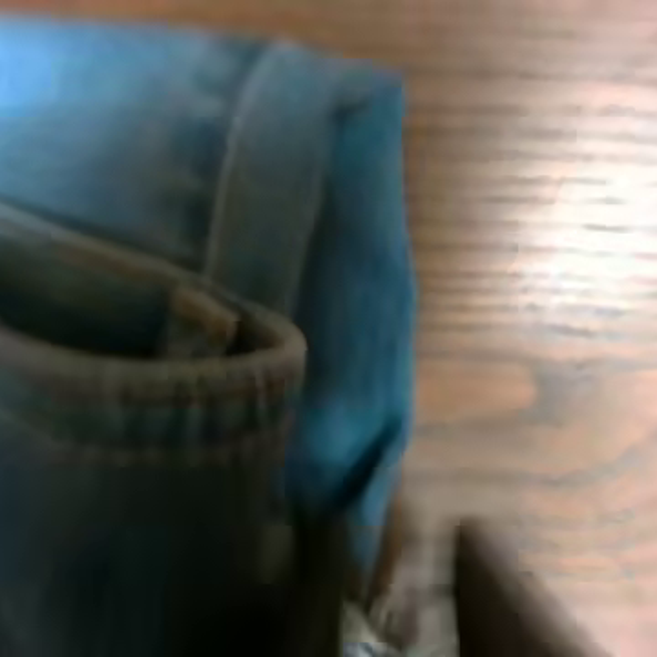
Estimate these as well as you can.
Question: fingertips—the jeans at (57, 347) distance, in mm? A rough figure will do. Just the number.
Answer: 94

